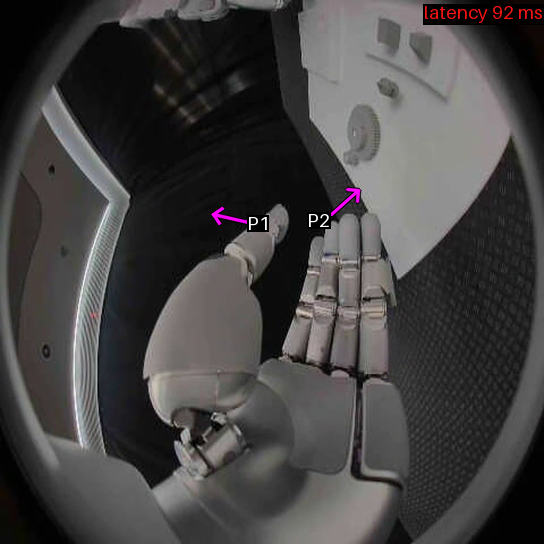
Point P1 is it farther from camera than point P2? Yes
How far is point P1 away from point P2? 33.7 in
